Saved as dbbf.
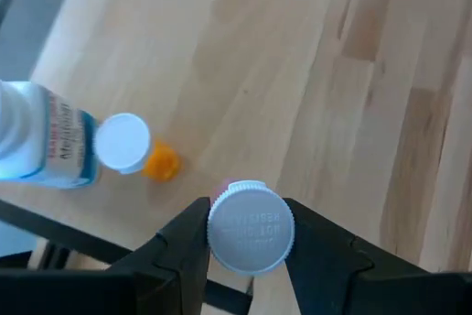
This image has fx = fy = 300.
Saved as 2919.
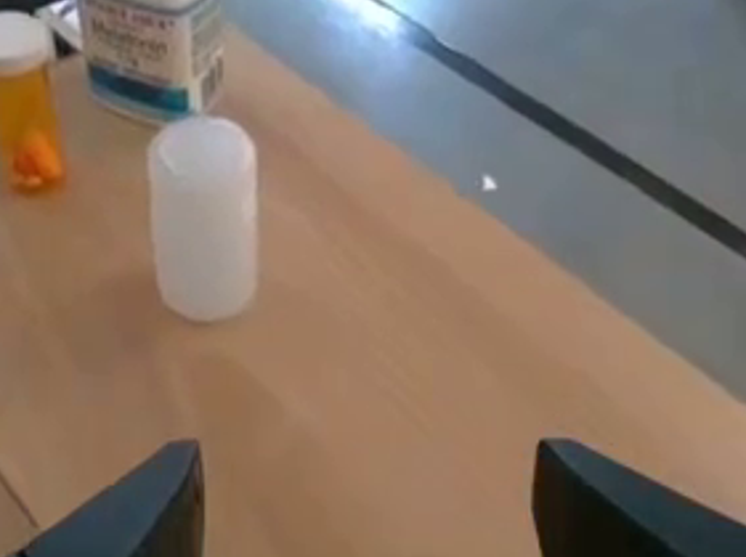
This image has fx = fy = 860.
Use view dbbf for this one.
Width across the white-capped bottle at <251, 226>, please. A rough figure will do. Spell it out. twenty-seven millimetres
